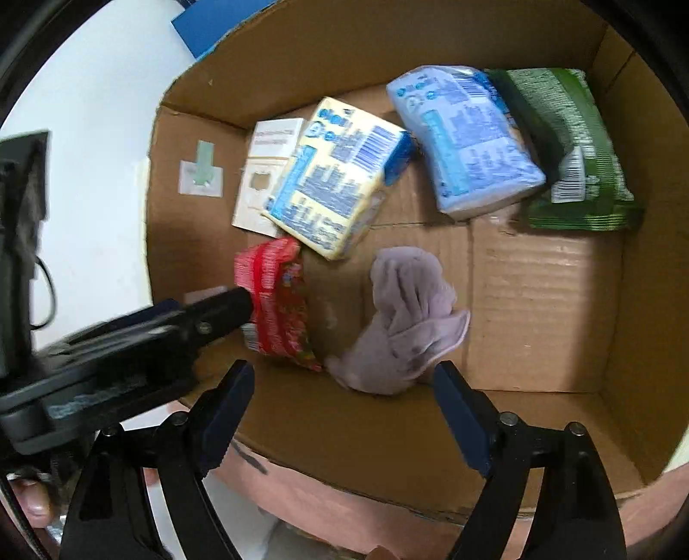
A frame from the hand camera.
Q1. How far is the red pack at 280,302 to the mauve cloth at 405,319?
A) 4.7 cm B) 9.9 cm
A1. B)

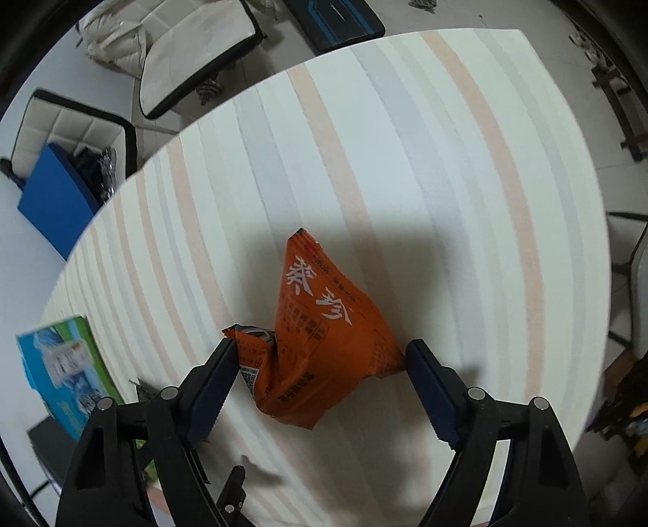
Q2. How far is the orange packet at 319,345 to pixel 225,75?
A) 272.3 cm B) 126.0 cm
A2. B)

